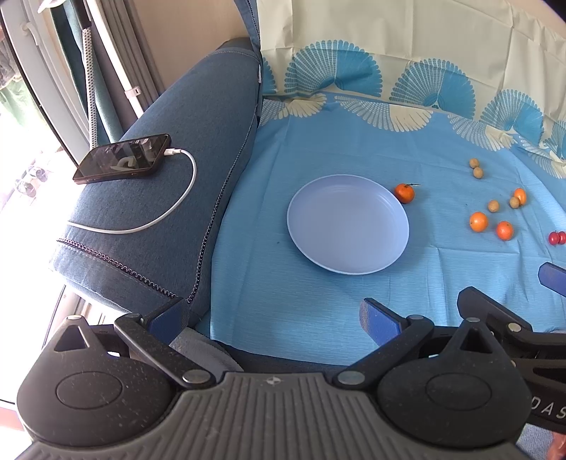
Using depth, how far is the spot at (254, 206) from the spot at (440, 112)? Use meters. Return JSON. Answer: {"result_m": 0.555}
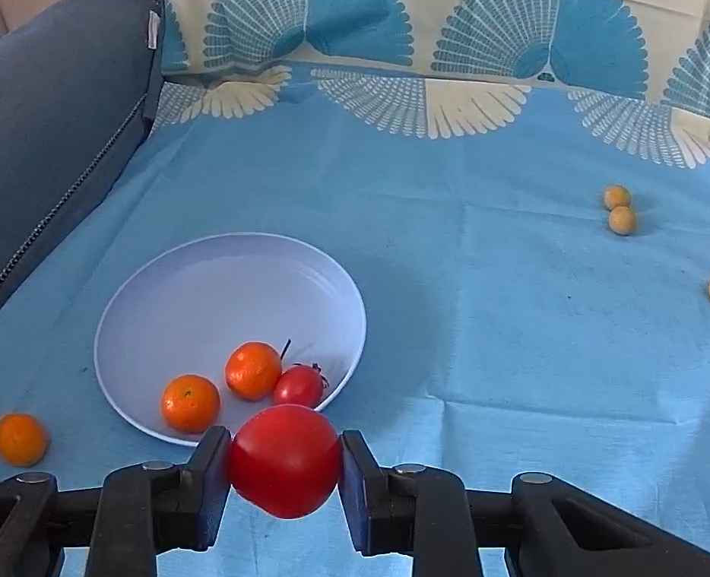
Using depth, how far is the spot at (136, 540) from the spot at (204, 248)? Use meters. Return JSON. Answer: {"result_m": 0.404}
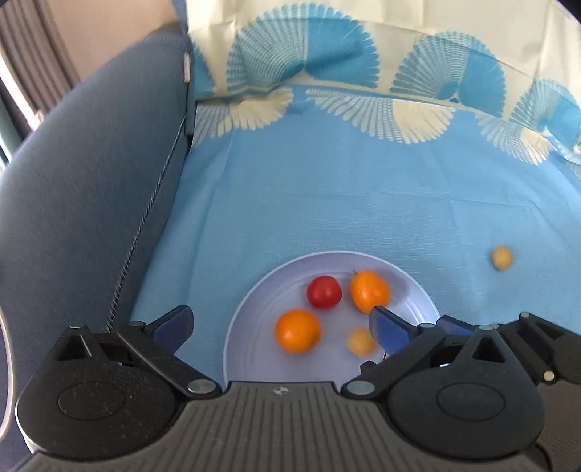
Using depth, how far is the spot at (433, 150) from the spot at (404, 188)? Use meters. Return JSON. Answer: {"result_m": 0.109}
